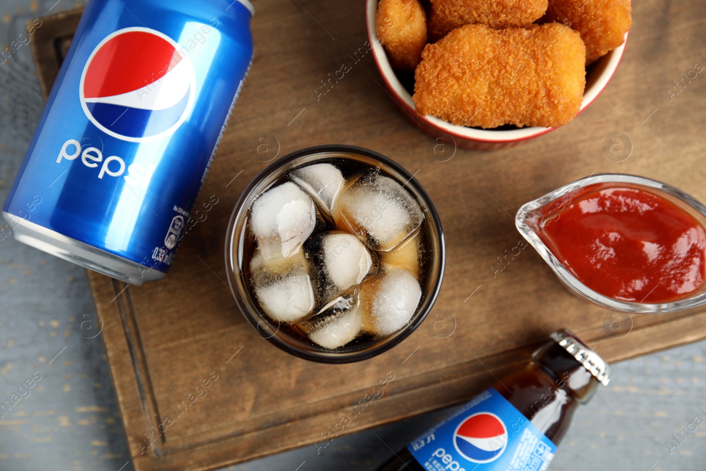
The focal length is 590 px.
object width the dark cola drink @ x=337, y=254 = 7 cm
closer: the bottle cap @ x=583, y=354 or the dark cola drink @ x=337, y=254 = The dark cola drink
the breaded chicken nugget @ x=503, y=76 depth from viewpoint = 21 cm
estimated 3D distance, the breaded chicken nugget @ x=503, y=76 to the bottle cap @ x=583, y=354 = 11 cm
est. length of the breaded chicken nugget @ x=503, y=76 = 6 cm
